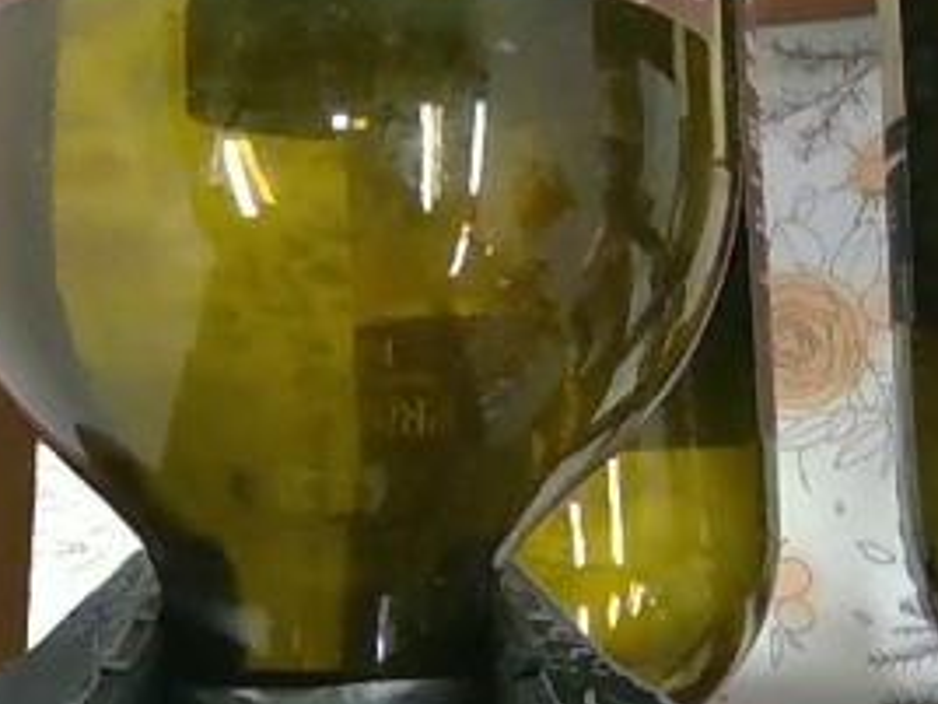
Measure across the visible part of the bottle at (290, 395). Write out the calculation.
Physical size ≈ 5.4 cm
Opposite edges: (15, 395), (656, 395)
Apparent size = 656 - 15 = 641 px
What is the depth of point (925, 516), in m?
0.214
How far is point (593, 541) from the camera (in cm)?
21.8
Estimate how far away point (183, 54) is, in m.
0.098
